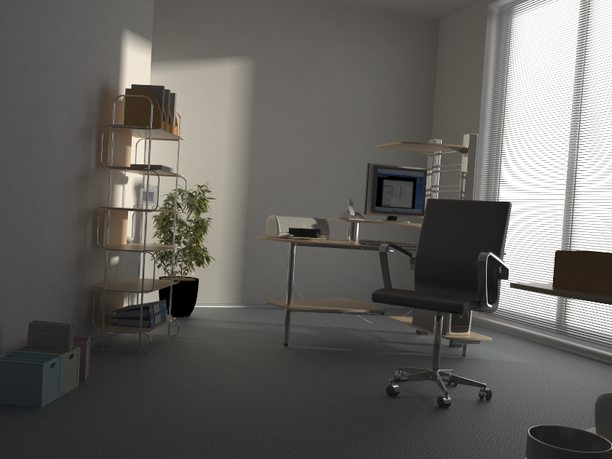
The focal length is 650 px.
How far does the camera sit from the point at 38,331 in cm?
308

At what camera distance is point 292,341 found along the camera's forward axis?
15.0 feet

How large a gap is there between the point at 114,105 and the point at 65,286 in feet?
3.71

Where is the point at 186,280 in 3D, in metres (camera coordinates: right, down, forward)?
(-0.99, 0.42, 5.31)

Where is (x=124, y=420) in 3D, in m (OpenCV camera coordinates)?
(-0.76, 0.80, 2.69)

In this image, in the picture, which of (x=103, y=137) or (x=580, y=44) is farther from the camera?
(x=580, y=44)

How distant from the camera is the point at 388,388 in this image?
3328 millimetres

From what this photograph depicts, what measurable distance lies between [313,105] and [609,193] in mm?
2771

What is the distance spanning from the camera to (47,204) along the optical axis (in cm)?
344

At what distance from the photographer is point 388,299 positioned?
128 inches

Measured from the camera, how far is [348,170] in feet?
21.0

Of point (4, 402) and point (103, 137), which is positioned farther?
point (103, 137)

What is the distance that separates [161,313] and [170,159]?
1.95 metres

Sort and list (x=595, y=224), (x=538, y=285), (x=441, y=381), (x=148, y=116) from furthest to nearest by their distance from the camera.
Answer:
(x=595, y=224) > (x=148, y=116) > (x=441, y=381) > (x=538, y=285)

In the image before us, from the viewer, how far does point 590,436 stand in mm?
1752

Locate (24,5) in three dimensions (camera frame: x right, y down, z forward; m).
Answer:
(-1.35, -1.08, 3.11)

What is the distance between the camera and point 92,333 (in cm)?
412

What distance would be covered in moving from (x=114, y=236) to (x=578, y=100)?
3.59 m

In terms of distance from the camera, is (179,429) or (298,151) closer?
(179,429)

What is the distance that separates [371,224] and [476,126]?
1387mm

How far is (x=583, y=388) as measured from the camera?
3753 millimetres

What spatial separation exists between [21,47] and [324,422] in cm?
227

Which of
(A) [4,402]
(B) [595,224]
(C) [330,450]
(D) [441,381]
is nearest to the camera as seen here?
(C) [330,450]
